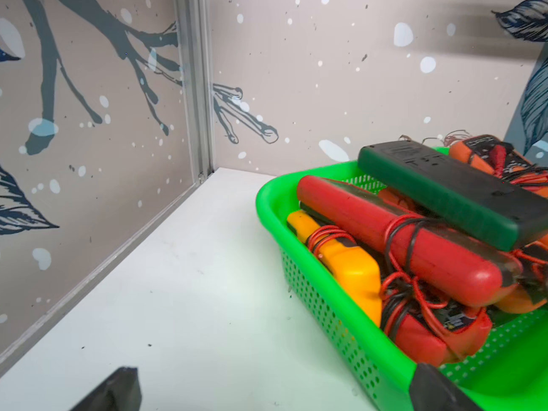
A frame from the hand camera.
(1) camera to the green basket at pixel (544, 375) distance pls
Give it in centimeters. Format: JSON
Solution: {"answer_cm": 15}
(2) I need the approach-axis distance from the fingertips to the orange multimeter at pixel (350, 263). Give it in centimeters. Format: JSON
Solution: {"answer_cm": 11}
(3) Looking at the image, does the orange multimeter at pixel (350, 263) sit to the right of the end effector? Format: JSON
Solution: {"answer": true}
